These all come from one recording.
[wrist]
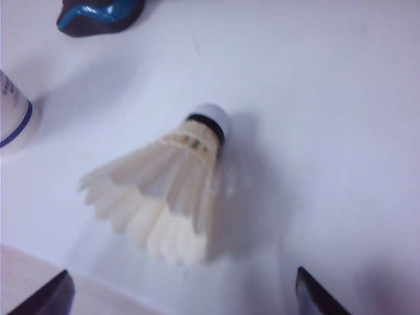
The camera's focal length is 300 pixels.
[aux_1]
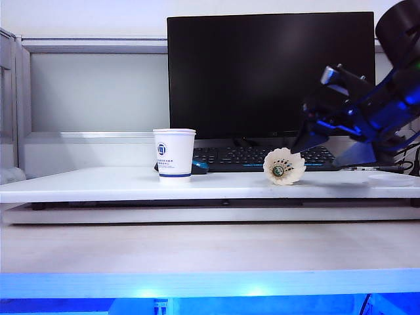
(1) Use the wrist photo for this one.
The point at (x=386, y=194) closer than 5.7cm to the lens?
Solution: No
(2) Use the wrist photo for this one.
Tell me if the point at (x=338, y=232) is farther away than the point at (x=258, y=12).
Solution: No
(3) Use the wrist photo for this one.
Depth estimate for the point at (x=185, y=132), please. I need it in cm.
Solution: 15.1cm
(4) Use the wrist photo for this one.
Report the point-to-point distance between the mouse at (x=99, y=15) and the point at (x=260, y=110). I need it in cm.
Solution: 19.4cm
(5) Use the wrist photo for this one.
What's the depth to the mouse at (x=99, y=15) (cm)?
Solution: 28.2cm
